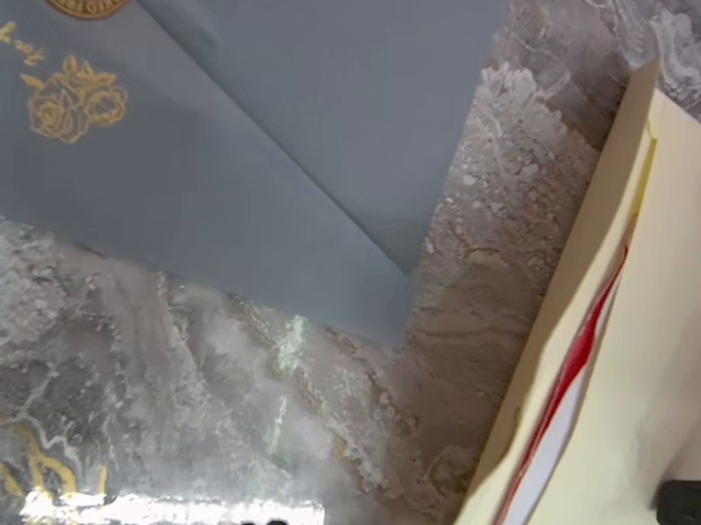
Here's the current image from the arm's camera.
Work out whether point (118, 7) or point (432, 409) is the more distant one.
Point (432, 409)
If I'm looking through this camera, how far away is point (381, 314) in cm?
15.0 cm
Let me know whether point (426, 474) is farther from the camera than 37 cm.
No
